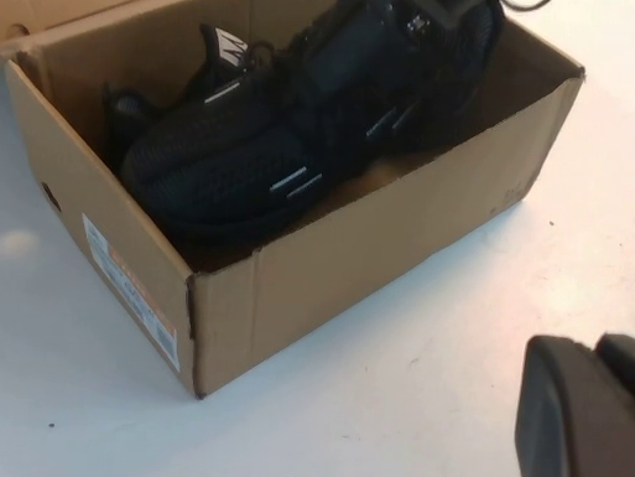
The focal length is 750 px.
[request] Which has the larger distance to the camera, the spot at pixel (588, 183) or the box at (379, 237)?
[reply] spot at pixel (588, 183)
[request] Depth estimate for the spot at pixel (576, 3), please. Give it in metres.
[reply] 0.808
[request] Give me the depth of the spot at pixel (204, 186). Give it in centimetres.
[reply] 43.9
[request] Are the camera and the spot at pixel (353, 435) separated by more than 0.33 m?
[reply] yes
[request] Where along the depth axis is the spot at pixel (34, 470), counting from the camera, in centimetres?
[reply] 42.4
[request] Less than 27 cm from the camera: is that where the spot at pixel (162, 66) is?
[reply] no
